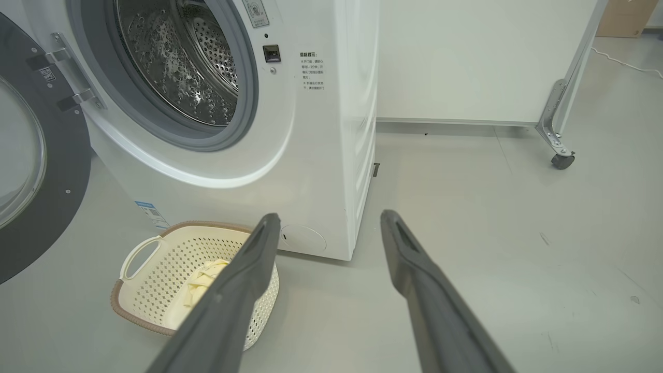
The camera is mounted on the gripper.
What's the depth to the surface at (473, 232) (centimetres)?
The depth is 64.0 cm.
Estimate the camera's range to the hinges located at (82, 96). (Unit: centimetres)
Maybe 44.1 cm.
Do you think the surface at (368, 205) or the surface at (485, 106) is closer to the camera?
The surface at (368, 205) sits closer.
What's the depth to the surface at (403, 38) (centimetres)?
It's roughly 81.0 cm from the lens.
Give me the range from the camera to the surface at (251, 36). (Unit: centimetres)
The depth is 32.6 cm.
Estimate how far from the lens the surface at (352, 13) is. (Unit: centimetres)
The surface at (352, 13) sits about 33.3 cm away.
